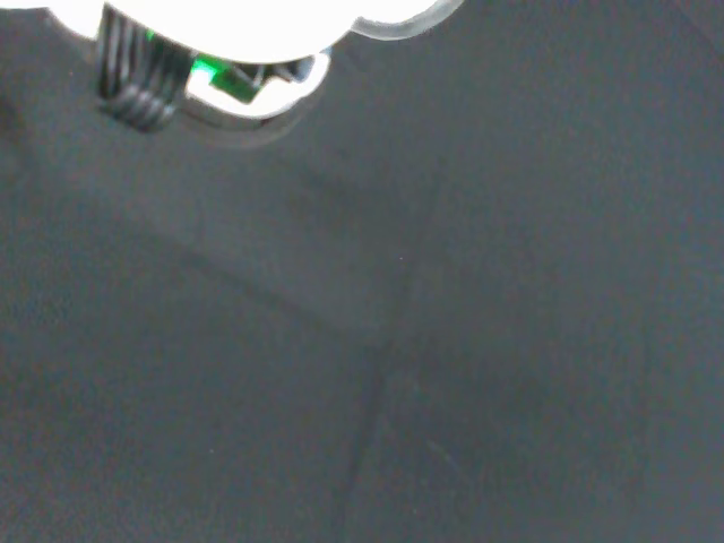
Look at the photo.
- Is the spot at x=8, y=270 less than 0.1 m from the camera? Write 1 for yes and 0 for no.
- 0
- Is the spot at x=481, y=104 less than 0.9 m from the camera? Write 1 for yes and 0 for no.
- 1
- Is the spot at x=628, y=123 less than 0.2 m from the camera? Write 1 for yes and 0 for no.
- 0
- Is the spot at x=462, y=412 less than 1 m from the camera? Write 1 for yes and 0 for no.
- 1
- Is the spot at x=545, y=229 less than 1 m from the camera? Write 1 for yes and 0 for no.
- 1
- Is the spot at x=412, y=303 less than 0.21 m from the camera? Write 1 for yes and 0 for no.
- 0
